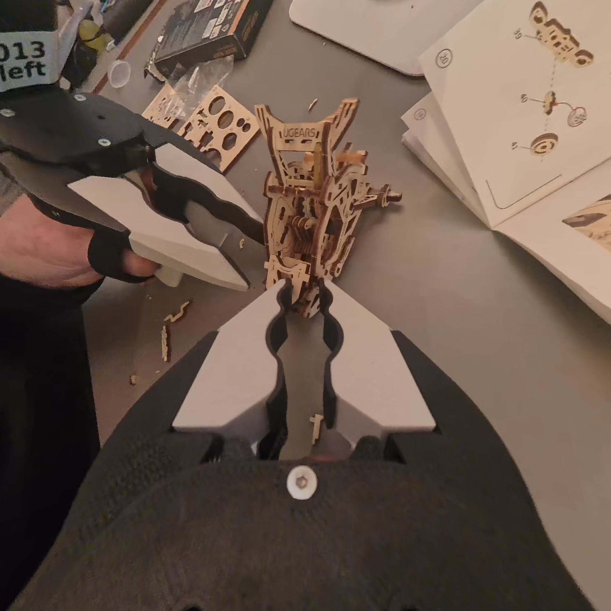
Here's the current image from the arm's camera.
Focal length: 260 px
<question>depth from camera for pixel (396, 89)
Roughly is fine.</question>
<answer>0.19 m</answer>
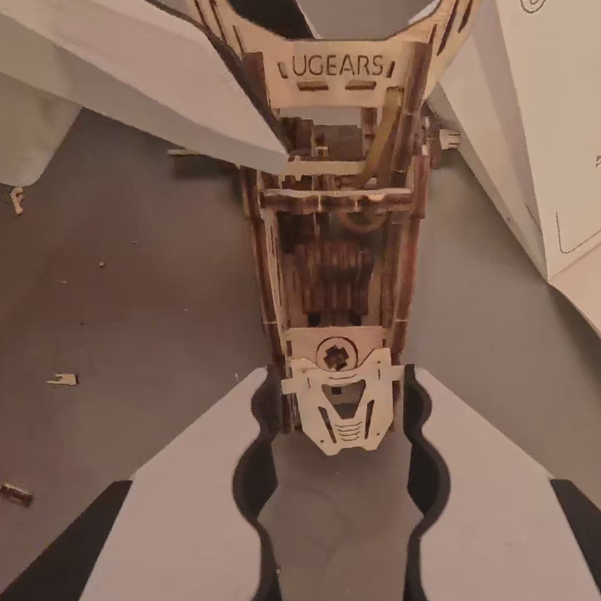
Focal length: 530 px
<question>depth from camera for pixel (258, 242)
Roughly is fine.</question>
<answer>0.14 m</answer>
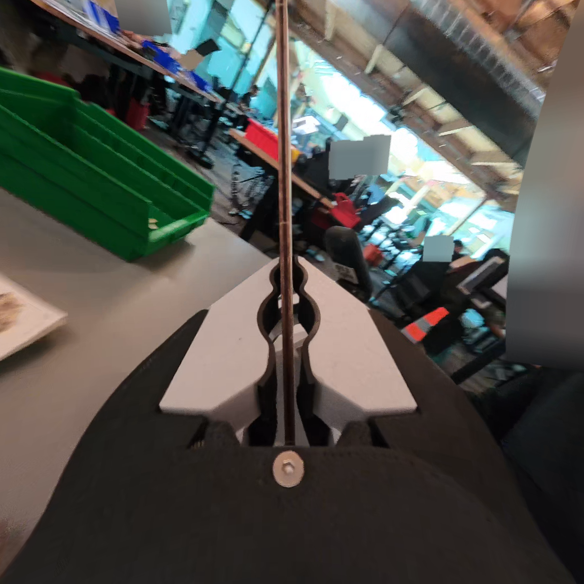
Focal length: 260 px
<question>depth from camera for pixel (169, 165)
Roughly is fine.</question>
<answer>0.48 m</answer>
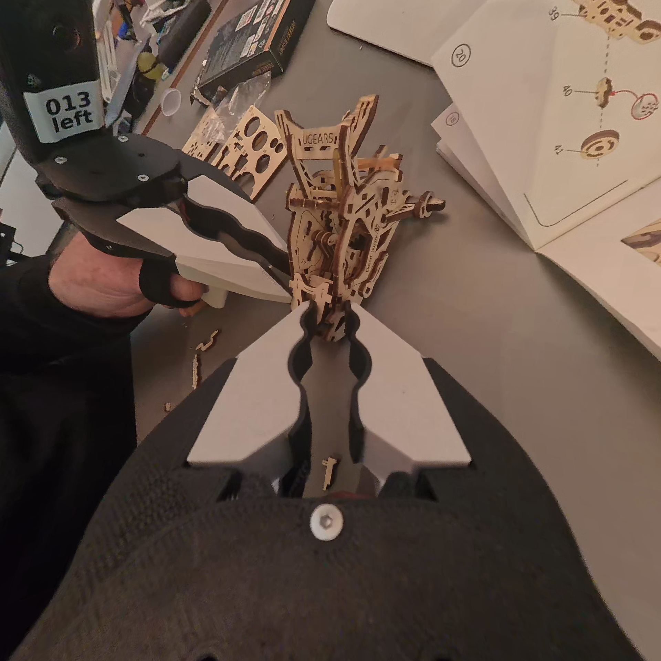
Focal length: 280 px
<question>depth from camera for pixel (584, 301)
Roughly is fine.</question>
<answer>0.11 m</answer>
